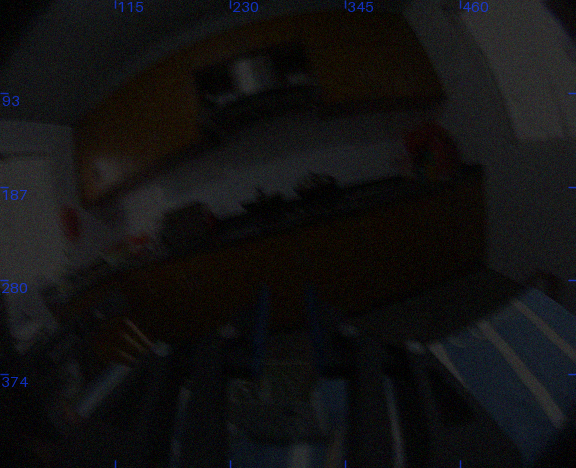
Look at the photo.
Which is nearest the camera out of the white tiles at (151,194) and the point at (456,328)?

the point at (456,328)

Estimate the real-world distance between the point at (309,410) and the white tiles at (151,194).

229 centimeters

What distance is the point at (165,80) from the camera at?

131 centimeters

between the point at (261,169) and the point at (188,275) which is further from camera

the point at (261,169)

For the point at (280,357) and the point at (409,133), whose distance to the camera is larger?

the point at (409,133)

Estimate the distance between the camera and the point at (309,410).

19 centimeters

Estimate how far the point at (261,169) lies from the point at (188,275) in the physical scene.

105 centimeters

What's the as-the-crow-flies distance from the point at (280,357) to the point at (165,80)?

230 centimeters

